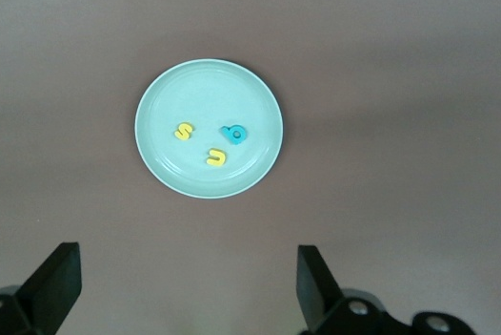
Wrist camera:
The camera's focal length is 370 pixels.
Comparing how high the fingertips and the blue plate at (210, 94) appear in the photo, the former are lower.
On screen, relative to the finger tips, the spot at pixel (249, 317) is lower.
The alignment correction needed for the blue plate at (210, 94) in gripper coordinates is 0.006m to the right and 0.054m up.
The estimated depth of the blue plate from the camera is 0.502m.
